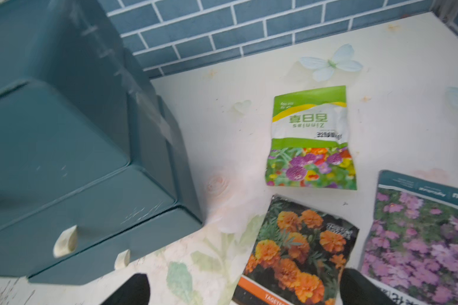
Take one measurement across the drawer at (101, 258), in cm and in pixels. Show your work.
Physical size ≈ 19.3 cm
Opposite edges: (50, 283), (192, 216)
Apparent size = sqrt((192 - 50)^2 + (283 - 216)^2) = 157 px
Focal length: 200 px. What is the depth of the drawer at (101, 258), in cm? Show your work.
Distance = focal length * physical size / apparent size = 200 * 19.3 / 157 = 24.6 cm
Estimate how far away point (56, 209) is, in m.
0.16
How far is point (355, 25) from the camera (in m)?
0.45
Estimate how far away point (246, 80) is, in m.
0.42
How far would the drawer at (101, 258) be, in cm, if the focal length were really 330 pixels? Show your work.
Distance = focal length * physical size / apparent size = 330 * 19.3 / 157 = 40.6 cm
